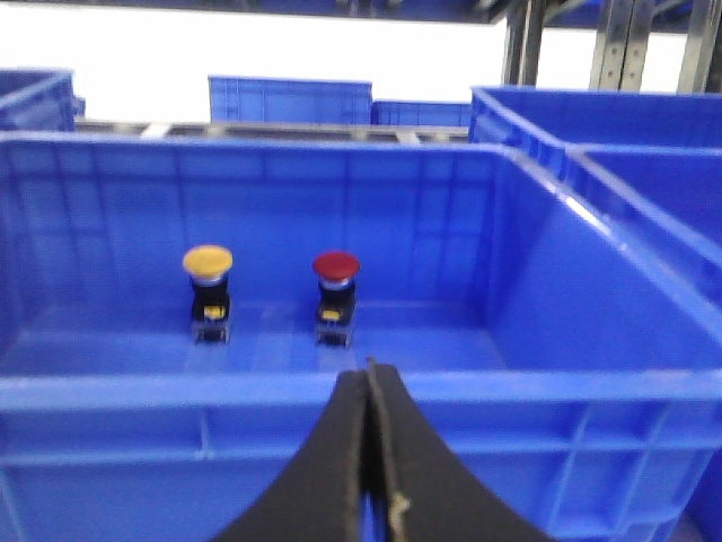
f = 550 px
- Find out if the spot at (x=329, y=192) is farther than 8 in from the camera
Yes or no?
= Yes
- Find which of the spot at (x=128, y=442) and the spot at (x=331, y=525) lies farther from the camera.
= spot at (x=128, y=442)
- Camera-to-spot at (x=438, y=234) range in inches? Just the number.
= 19.8
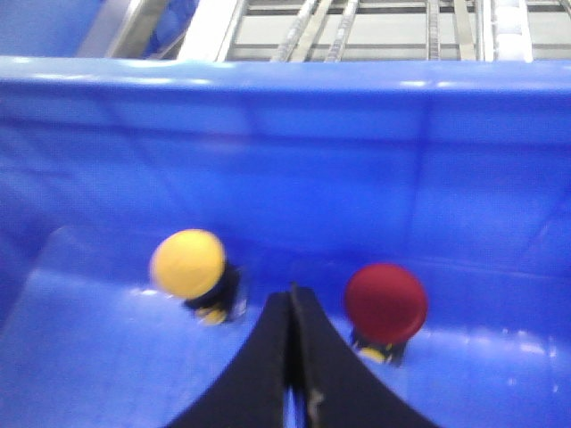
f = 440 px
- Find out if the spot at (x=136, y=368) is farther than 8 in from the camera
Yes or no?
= Yes
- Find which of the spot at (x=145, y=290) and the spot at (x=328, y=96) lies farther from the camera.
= spot at (x=145, y=290)
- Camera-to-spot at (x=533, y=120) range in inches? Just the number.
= 6.4
